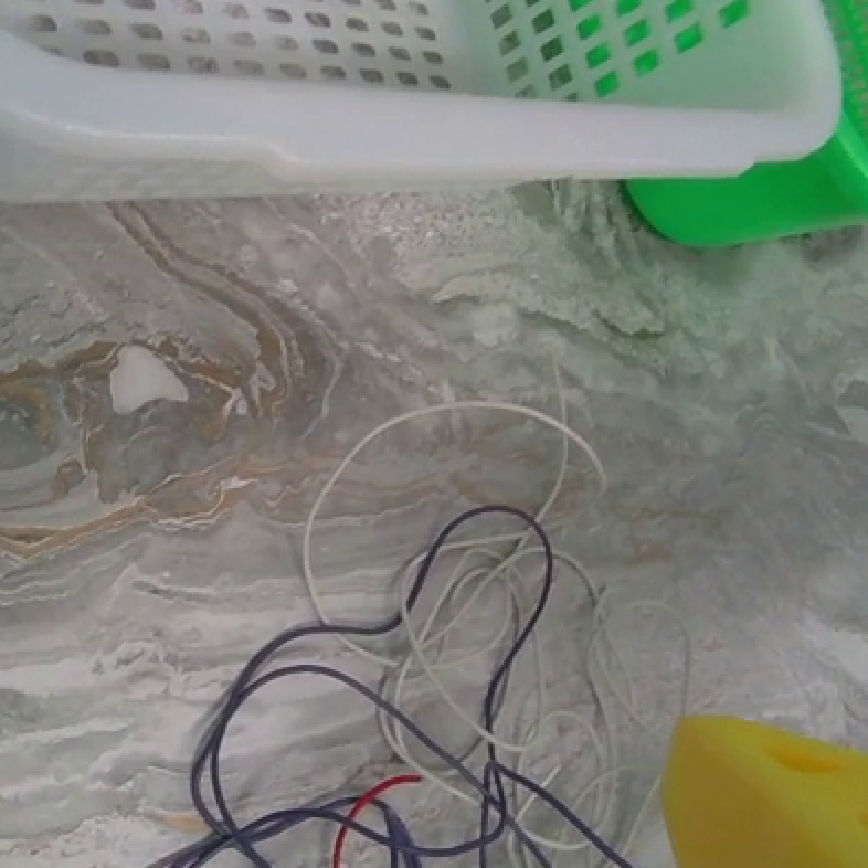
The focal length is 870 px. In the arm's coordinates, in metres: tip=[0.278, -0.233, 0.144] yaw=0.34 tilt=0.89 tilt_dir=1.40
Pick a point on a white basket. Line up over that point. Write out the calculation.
White basket: at (330, 49)
Spot straight below the gripper: (38, 733)
Error right in the image ≈ 0.072 m
Error up in the image ≈ 0.213 m
Image right, in the arm's axes = (cos(yaw), sin(yaw)) = (cos(0.34), sin(0.34)) = (0.943, 0.333)
Image up, in the arm's axes = (-sin(yaw), cos(yaw)) = (-0.333, 0.943)
Move = error right * image right + error up * image up = 0.072 * (0.943, 0.333) + 0.213 * (-0.333, 0.943) = (-0.003, 0.225) m
Goal = tip + move = (0.278, -0.233) + (-0.003, 0.225) = (0.275, -0.008) m
Length of the move = sqrt((-0.003)^2 + 0.225^2) = 0.225 m
Lined up to begin with (within 0.02 m)? 0.225 >= 0.02, so no
